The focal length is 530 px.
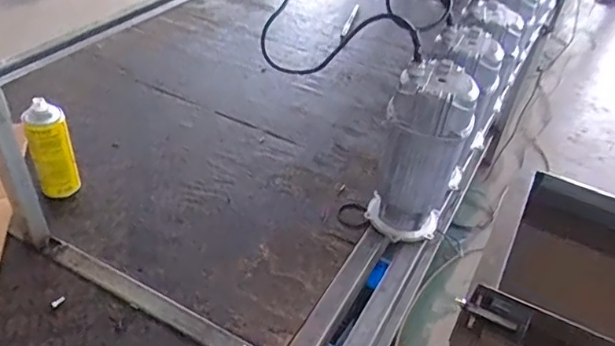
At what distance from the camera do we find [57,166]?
932 millimetres

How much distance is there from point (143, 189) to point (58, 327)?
329 mm

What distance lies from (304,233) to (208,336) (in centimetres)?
26.2

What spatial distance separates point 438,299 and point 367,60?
89.9 centimetres

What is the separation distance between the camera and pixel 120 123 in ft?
3.94

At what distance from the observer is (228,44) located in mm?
1564

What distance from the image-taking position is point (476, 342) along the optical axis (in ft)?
2.69

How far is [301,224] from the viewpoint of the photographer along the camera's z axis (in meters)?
0.97

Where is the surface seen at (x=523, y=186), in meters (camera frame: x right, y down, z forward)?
(0.439, 0.028, 1.085)

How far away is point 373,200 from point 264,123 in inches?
13.54

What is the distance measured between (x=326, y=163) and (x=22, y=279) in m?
0.61

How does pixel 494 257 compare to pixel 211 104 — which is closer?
pixel 494 257

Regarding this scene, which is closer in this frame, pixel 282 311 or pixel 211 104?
pixel 282 311

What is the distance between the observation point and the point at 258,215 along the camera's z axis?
38.85 inches

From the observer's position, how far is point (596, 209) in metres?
1.10

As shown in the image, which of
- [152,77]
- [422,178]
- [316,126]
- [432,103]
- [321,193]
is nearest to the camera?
[432,103]

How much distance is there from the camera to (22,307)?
2.614 feet

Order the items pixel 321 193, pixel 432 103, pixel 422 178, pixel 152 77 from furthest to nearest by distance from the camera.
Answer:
1. pixel 152 77
2. pixel 321 193
3. pixel 422 178
4. pixel 432 103

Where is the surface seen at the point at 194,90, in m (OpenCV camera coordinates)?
(-0.283, -0.206, 1.339)

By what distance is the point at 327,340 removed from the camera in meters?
0.82

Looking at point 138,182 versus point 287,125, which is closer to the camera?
point 138,182

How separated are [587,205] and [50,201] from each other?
3.461ft

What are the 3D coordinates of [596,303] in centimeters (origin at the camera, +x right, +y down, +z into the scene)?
(61.3, 27.6, 113.2)
